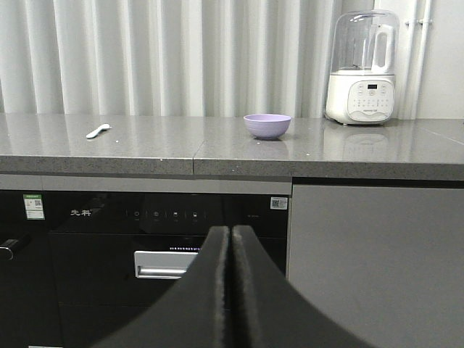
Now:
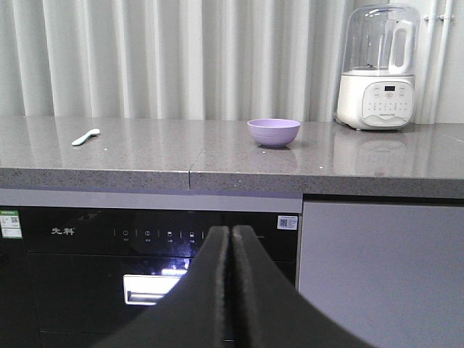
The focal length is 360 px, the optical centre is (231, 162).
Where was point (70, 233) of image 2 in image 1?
[87, 215]
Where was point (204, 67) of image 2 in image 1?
[204, 67]
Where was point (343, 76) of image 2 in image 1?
[331, 76]
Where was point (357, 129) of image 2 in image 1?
[344, 124]
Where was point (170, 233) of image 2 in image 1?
[175, 214]
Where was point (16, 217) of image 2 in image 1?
[39, 200]
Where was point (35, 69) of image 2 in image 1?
[46, 70]
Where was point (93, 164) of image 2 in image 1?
[108, 153]
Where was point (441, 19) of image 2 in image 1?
[421, 24]
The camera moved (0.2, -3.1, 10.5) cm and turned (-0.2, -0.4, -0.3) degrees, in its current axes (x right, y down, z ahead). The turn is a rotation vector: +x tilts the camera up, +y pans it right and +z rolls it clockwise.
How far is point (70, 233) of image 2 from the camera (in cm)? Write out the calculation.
In image 1: (87, 215)
Lens distortion: small
Without the rotation = (87, 215) rotated by (0.2, 0.4, 0.3) degrees = (90, 213)
Disparity in x = 90 - 70 = 20 px
Pixels from centre = 90 - 231 = -141 px
Depth = (focal length * move right - pixels from centre * move ahead) / disparity = (360 * 0.2 - (-141) * 10.5) / 20 = (72 - (-1480.5)) / 20 = 1552.5 / 20 = 77.6 cm
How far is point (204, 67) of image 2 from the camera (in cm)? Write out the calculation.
In image 1: (204, 67)
Lens distortion: small
Without the rotation = (204, 67) rotated by (0.2, 0.4, 0.3) degrees = (207, 66)
Disparity in x = 207 - 204 = 3 px, too small to triangulate
Estimated depth: about 129.0 cm
